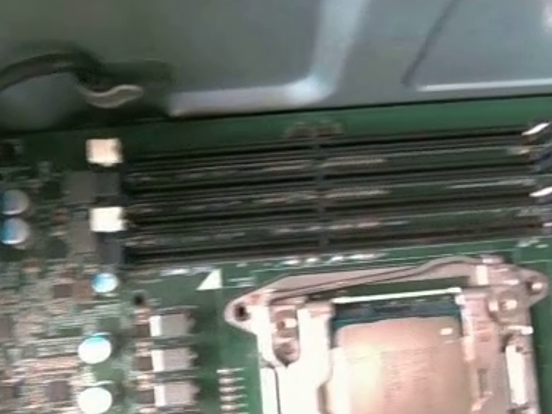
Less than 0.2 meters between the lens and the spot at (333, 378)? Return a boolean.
True
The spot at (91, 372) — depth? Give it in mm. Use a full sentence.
The spot at (91, 372) lies at roughly 177 millimeters from the camera.
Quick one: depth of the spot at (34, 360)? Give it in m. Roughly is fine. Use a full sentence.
In camera coordinates, the spot at (34, 360) has a depth of 0.18 meters.
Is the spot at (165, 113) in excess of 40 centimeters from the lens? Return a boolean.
False
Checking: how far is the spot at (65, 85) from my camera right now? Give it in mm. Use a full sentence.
The spot at (65, 85) lies at roughly 166 millimeters from the camera.
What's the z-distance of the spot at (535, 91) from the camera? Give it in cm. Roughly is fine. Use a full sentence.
The spot at (535, 91) lies at roughly 20 centimeters from the camera.
